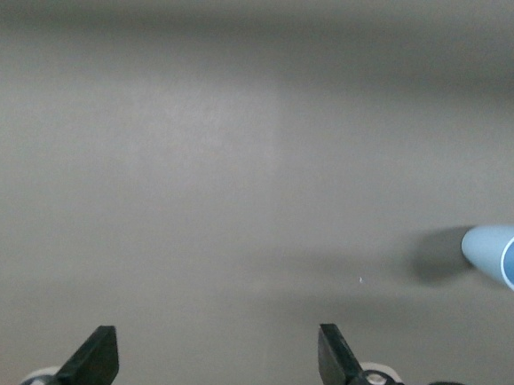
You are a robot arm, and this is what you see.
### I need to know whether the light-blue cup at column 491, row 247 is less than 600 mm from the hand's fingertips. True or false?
True.

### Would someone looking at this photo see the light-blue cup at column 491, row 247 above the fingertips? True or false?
True.

